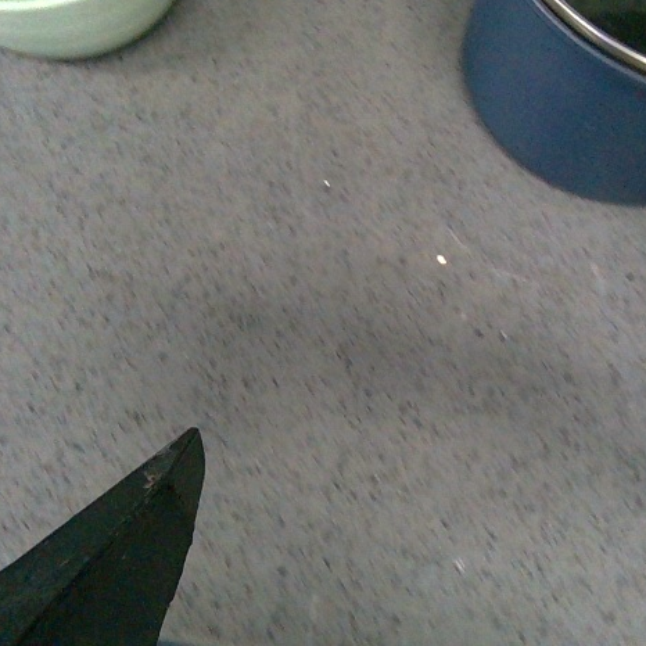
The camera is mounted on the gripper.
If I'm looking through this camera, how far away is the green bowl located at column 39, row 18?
22.3 cm
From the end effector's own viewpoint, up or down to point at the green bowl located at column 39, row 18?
up
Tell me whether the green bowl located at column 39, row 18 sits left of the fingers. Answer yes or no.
yes
